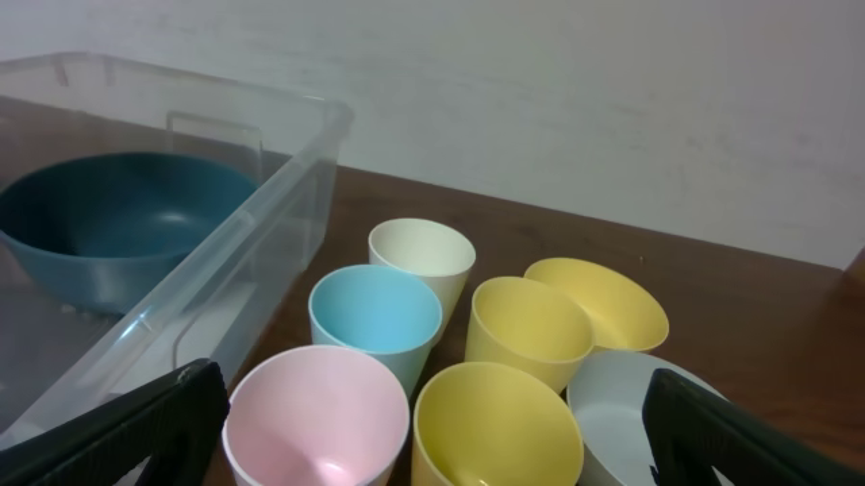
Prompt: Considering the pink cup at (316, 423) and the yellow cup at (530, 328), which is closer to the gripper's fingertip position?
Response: pink cup

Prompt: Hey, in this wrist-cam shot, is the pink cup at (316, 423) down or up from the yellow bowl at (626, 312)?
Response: down

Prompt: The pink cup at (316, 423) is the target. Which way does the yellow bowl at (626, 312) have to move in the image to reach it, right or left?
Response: left

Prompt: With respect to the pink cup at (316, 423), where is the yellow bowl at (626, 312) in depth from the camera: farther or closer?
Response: farther

